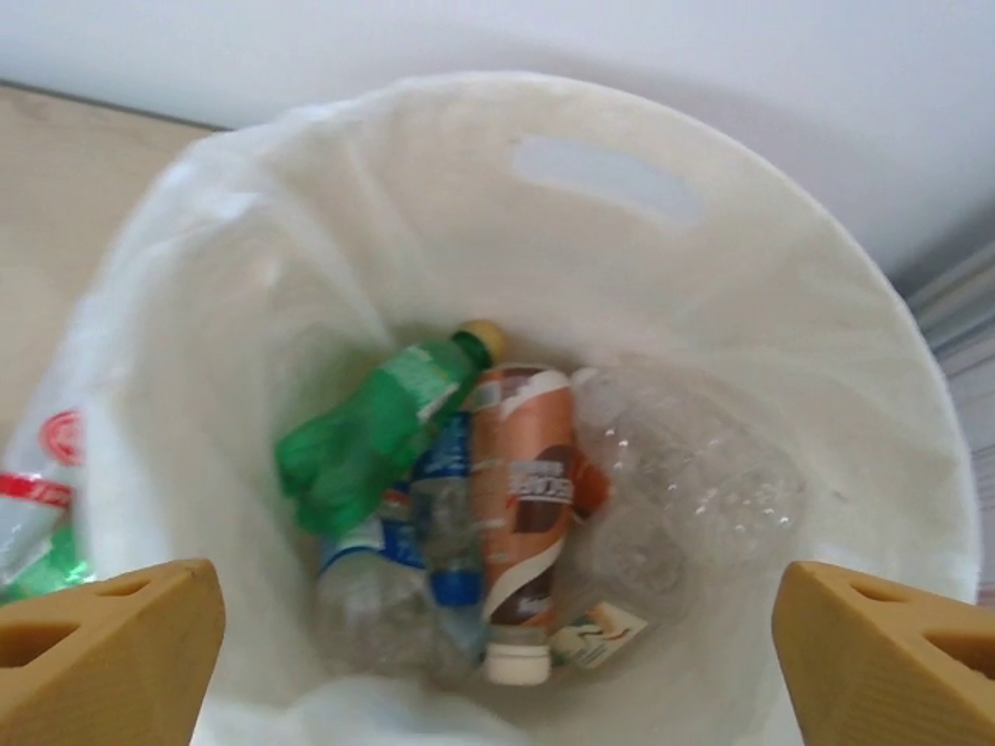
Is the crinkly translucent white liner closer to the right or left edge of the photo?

left

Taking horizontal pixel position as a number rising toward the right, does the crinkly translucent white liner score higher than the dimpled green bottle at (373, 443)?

no

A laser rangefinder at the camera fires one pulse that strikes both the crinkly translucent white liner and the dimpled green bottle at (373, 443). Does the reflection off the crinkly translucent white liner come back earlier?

yes

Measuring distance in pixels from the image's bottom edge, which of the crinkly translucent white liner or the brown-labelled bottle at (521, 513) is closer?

the brown-labelled bottle

